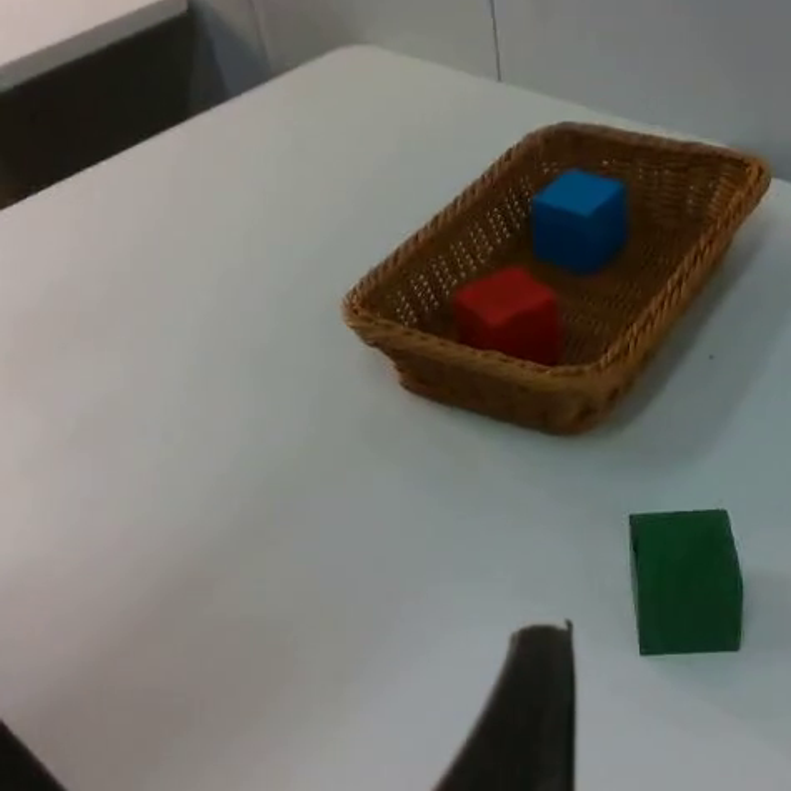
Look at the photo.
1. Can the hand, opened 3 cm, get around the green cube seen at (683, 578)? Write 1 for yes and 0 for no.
0
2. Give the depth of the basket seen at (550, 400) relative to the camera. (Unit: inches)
Around 23 in.
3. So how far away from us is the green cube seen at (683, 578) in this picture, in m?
Maybe 0.47 m.
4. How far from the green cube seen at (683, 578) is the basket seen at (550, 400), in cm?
Approximately 16 cm.
